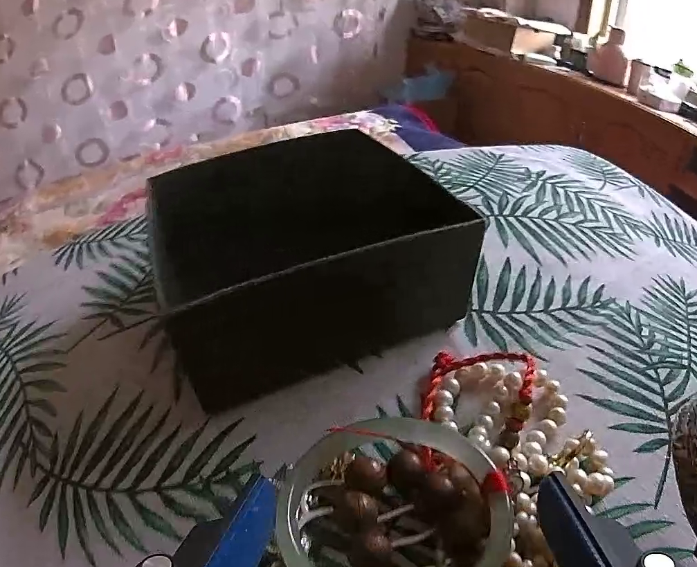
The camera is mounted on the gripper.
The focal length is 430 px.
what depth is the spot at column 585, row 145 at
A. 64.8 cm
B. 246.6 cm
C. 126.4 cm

C. 126.4 cm

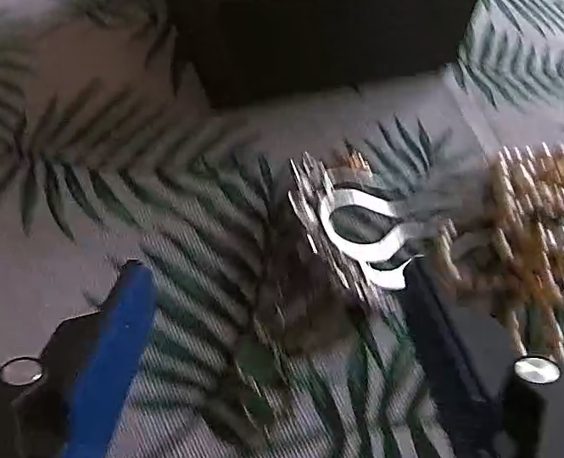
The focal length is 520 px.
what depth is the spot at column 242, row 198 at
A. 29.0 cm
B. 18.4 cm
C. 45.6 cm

B. 18.4 cm

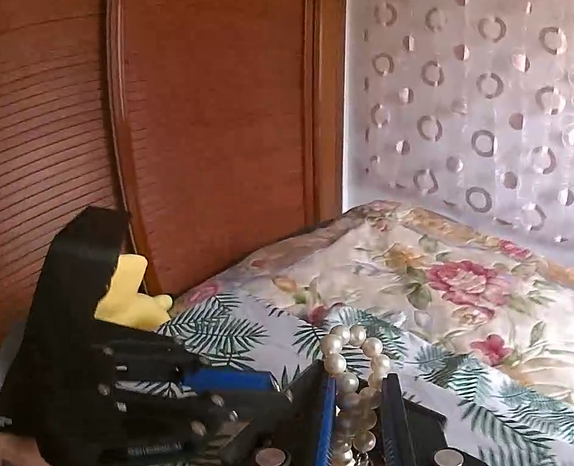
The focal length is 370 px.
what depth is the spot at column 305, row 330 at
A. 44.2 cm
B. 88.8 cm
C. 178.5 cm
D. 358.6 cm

A. 44.2 cm

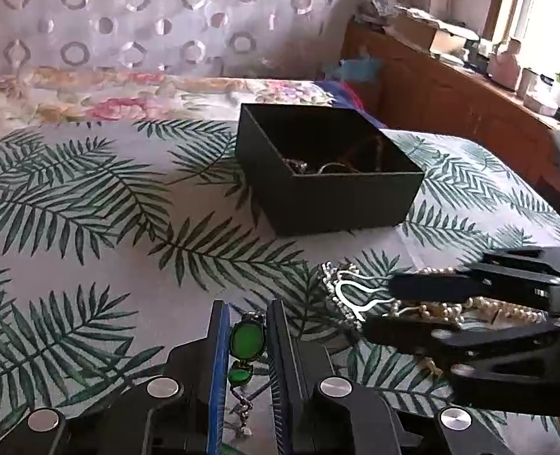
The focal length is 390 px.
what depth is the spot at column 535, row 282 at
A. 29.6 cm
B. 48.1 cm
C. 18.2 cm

C. 18.2 cm

